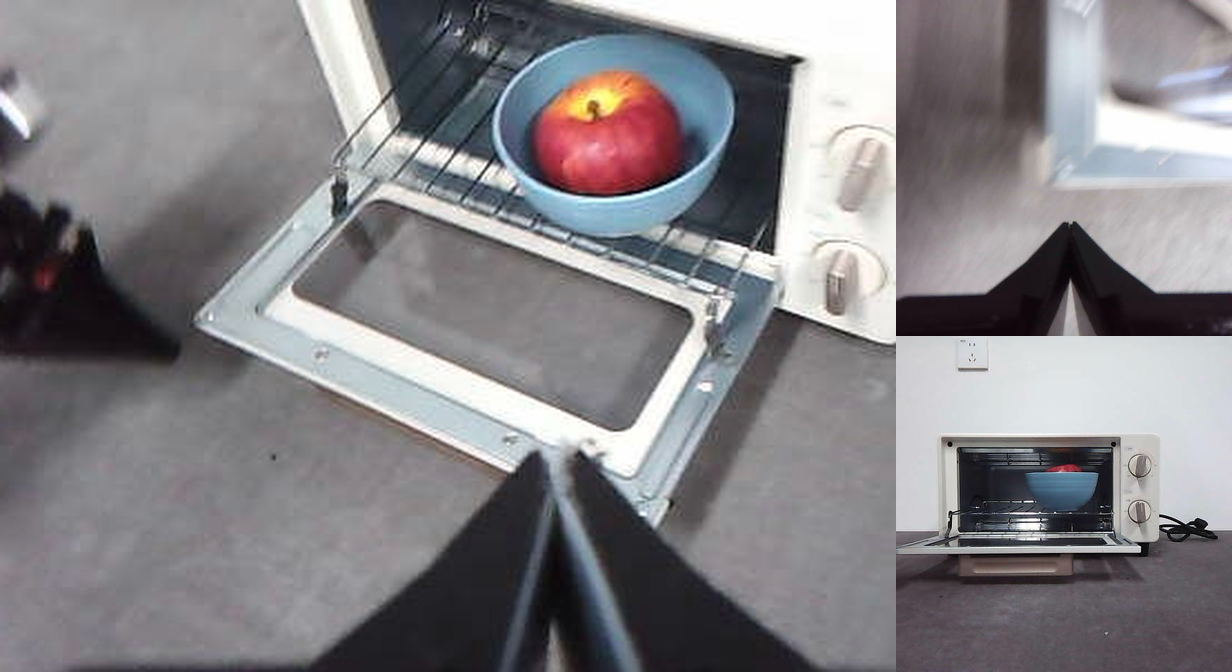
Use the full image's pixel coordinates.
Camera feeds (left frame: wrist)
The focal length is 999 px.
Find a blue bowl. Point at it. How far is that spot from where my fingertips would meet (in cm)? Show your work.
Where the fingertips would meet: at (560, 474), depth ≈ 13.4 cm
Blue bowl: at (615, 213), depth ≈ 48.6 cm
Ahead = object depth − fingertip depth = 48.6 − 13.4 = 35.2 cm
Right of the fingertips ≈ 2.6 cm
Down from the fingertips ≈ -5.8 cm
Total distance = √(ahead² + right² + down²) = √(35.2² + 2.6² + (-5.8)²) = 35.8 cm
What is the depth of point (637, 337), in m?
0.59
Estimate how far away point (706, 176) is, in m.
0.49
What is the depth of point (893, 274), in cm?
49.1
